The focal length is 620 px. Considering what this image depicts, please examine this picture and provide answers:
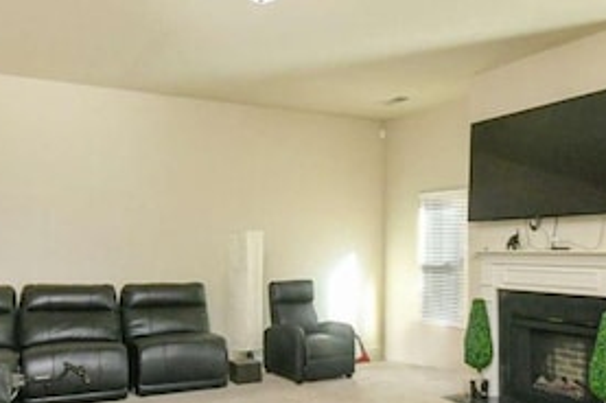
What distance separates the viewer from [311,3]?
388cm

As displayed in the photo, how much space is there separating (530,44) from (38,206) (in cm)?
439

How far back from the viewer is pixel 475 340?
492 cm

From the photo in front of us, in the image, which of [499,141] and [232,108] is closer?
[499,141]

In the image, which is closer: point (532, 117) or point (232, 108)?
point (532, 117)

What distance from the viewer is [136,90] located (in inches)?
241

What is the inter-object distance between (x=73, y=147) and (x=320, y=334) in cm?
290

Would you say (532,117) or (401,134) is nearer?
(532,117)

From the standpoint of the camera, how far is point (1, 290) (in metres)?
5.20

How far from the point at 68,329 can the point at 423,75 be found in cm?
376

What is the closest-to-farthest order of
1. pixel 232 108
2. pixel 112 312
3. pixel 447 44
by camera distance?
pixel 447 44, pixel 112 312, pixel 232 108

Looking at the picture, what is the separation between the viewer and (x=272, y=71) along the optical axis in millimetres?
5391

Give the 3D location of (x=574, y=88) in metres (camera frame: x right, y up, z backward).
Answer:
(1.98, 0.80, -4.52)

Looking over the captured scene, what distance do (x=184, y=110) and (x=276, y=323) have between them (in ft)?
7.73

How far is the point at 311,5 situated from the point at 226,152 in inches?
112

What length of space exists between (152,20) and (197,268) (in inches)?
111

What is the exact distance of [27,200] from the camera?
562 cm

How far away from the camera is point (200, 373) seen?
5.28m

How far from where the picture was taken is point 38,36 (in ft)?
15.0

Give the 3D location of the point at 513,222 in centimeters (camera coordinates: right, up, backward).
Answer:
(171, -18, -498)

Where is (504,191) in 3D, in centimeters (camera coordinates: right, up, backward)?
(162, 6, -494)

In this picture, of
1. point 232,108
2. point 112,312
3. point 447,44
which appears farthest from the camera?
point 232,108

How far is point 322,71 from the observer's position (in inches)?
212
